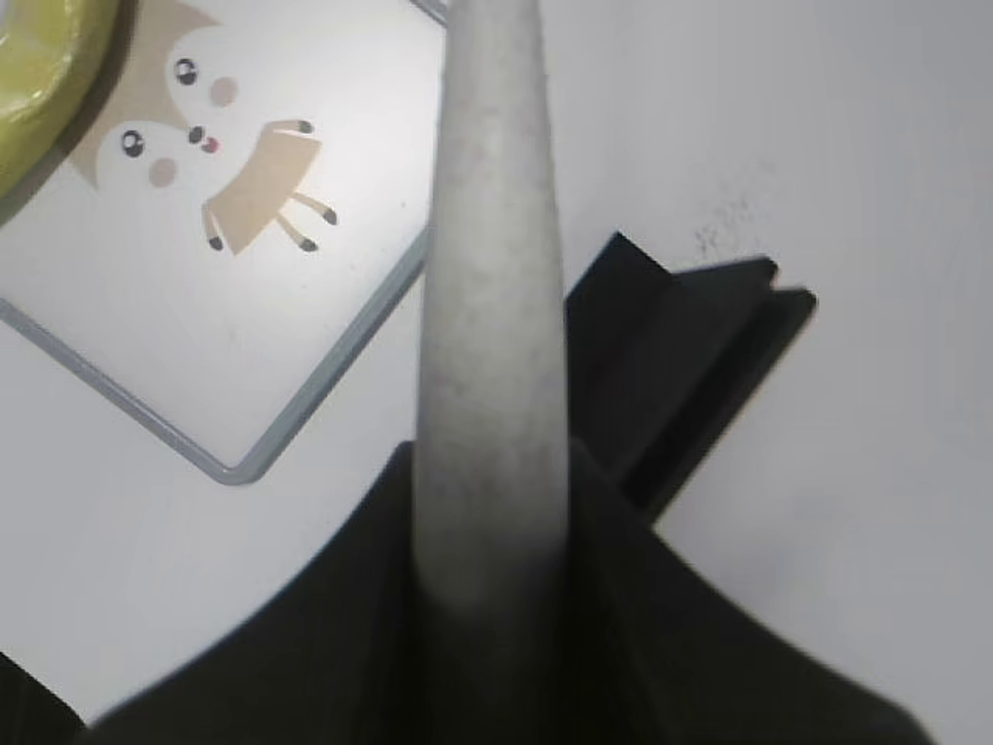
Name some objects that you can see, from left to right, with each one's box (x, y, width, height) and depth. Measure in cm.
white cartoon fox tray: [0, 0, 445, 484]; 32.8 cm
yellow bowl: [0, 0, 118, 196]; 29.6 cm

